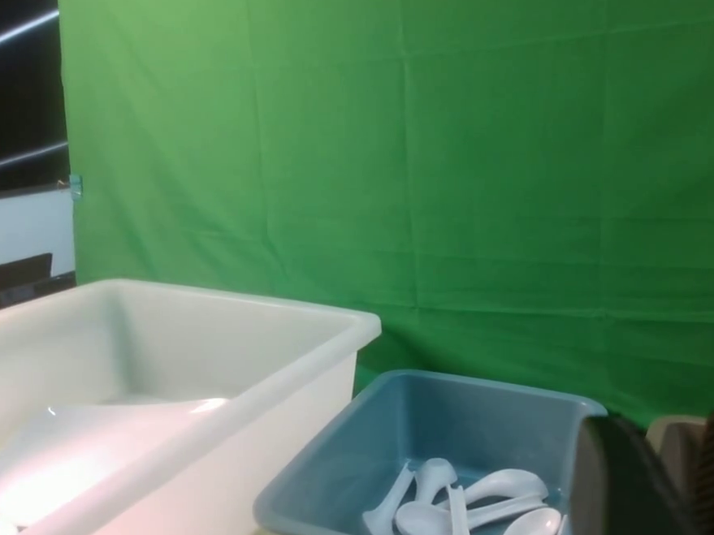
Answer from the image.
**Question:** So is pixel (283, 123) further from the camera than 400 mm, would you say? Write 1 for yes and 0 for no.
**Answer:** 1

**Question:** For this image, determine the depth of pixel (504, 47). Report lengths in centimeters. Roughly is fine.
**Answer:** 66 cm.

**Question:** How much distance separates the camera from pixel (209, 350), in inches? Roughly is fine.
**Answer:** 35 in.

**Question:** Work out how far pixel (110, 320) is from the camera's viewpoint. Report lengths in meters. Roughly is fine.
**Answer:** 0.94 m.

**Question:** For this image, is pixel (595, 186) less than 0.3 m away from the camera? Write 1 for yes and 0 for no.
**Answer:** 0

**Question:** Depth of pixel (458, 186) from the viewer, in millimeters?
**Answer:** 709 mm.

